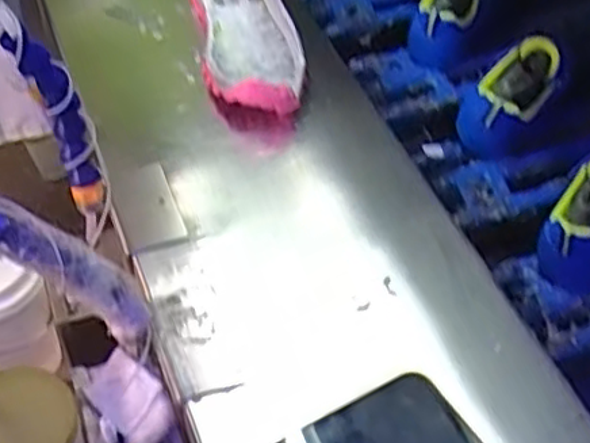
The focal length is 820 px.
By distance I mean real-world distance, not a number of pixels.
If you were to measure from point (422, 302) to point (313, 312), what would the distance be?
0.08 metres

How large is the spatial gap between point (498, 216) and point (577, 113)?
15.6 centimetres

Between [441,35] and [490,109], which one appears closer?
[490,109]

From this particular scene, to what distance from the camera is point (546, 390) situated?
553mm

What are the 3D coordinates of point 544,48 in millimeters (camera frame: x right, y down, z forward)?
(217, -150, 737)

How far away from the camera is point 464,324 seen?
0.59 meters

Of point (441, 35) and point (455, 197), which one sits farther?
point (441, 35)

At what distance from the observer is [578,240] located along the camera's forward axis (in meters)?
0.62

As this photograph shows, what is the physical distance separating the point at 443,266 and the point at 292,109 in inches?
8.30

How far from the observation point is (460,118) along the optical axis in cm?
77.1

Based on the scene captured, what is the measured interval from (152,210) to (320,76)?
215 mm

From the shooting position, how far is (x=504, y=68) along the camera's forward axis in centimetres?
75.4

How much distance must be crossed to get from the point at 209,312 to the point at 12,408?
15.5 cm

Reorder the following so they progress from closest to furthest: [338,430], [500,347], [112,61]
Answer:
[338,430]
[500,347]
[112,61]

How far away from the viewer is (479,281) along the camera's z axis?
60.6 cm

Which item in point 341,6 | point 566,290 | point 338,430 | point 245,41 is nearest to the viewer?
point 338,430

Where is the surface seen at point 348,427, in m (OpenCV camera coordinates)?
(0.034, 0.130, 0.511)

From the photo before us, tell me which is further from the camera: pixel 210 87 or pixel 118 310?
pixel 210 87

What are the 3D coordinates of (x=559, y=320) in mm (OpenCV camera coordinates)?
(204, 77, 636)

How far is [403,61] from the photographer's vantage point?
85.8 centimetres

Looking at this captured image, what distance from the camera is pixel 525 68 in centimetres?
73.1

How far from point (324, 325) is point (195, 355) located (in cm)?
9.3

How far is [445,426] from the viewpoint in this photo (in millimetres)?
511
